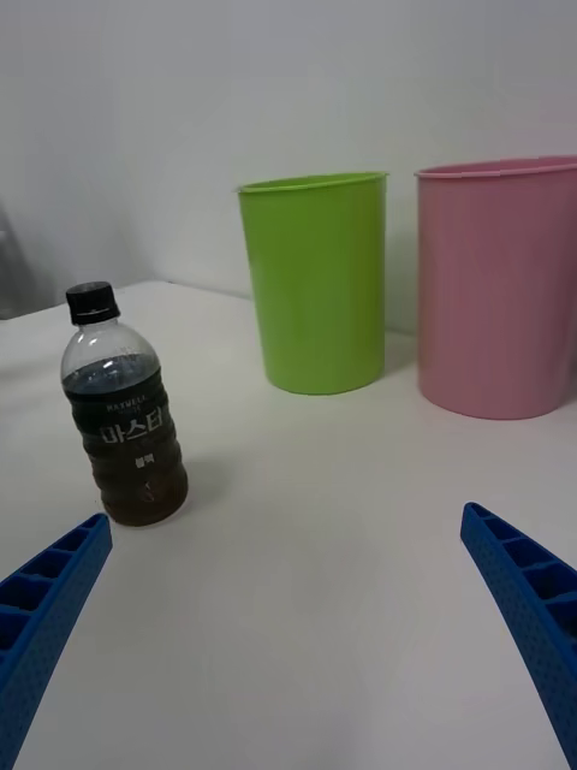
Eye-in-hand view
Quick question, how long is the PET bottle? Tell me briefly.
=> Around 18.6 cm, longest side.
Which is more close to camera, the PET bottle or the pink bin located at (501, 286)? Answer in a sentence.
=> That's the PET bottle.
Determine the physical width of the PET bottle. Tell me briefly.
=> About 6.6 cm across.
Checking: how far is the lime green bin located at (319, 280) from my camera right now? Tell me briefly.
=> 47.1 cm from the camera.
